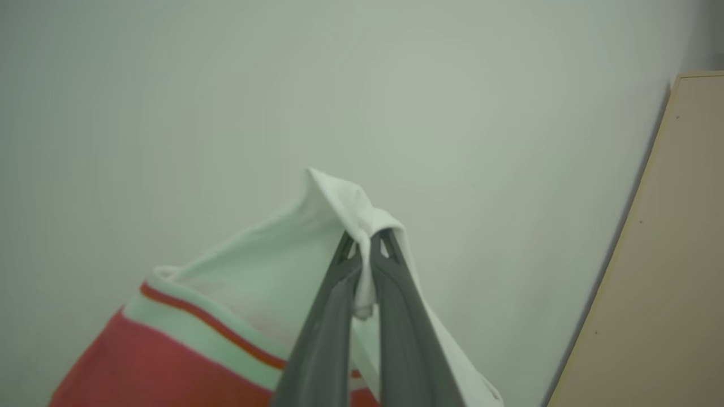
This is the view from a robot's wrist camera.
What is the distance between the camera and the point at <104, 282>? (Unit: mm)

312 mm

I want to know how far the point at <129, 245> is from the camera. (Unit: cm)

32.1 cm

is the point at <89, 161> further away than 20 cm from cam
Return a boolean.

true

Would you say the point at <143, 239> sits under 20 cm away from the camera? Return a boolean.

false

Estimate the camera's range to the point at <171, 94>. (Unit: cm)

33.9 cm

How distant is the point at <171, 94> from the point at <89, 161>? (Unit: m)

0.128 m

